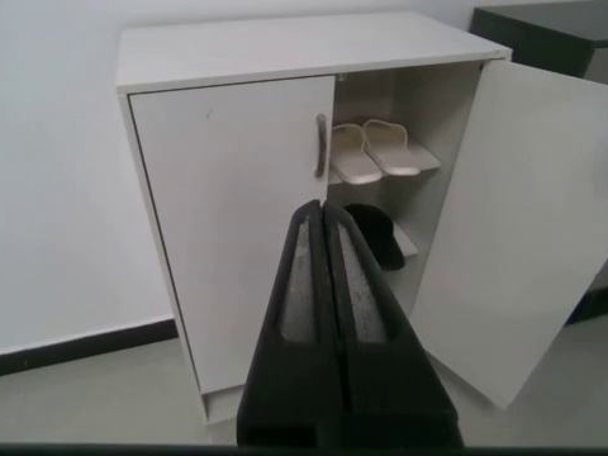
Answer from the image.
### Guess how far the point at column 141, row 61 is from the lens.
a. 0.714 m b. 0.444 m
b

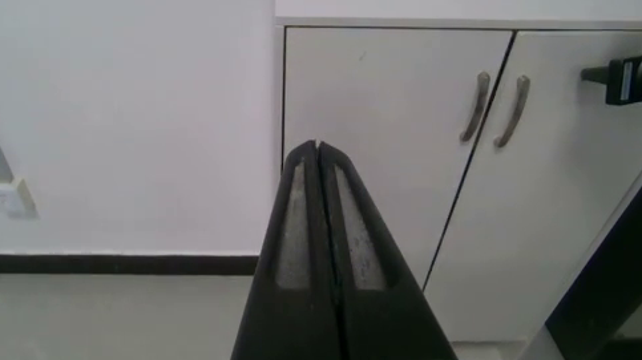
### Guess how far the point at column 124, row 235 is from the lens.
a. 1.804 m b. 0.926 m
b

